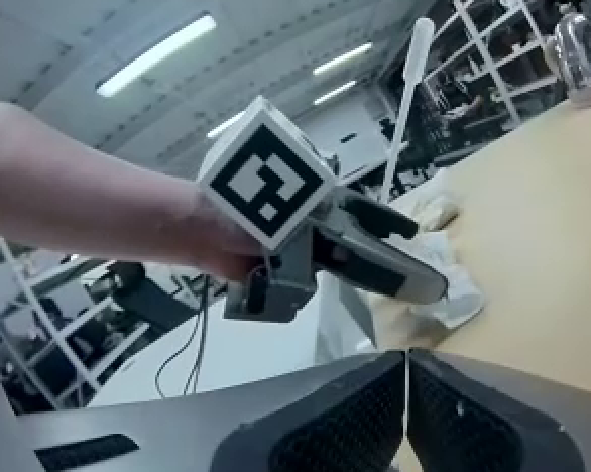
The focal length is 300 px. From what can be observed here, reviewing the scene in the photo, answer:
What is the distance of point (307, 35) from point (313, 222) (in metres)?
4.96

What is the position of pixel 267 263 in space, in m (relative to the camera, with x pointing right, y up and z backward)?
(-0.020, -0.019, -0.219)

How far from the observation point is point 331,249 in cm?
21.5

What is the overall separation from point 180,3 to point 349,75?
3685mm

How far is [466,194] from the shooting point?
0.45 meters

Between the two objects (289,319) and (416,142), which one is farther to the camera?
(416,142)

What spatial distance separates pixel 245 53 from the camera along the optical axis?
392.8 cm

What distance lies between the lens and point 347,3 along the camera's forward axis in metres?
3.66

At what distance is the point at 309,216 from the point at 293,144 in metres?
0.05

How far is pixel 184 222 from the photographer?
0.702 feet

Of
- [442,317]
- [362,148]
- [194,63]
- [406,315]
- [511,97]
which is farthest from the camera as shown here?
[194,63]

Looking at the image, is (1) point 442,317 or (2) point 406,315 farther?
(2) point 406,315

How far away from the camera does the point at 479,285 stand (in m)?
0.24

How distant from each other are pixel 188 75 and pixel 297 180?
449.3 centimetres

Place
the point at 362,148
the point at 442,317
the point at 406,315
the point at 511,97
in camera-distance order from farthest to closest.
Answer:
the point at 511,97
the point at 362,148
the point at 406,315
the point at 442,317

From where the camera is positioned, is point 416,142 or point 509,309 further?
point 416,142

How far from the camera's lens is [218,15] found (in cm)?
289.0

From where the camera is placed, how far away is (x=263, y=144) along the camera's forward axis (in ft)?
0.60

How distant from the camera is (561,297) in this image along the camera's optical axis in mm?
158

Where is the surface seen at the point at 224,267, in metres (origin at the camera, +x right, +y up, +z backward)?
(-0.053, -0.023, -0.237)

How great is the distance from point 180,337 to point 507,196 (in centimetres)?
82.0

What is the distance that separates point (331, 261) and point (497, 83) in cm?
405.7

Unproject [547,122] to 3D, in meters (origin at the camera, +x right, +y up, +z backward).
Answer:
(0.575, 0.269, -0.516)
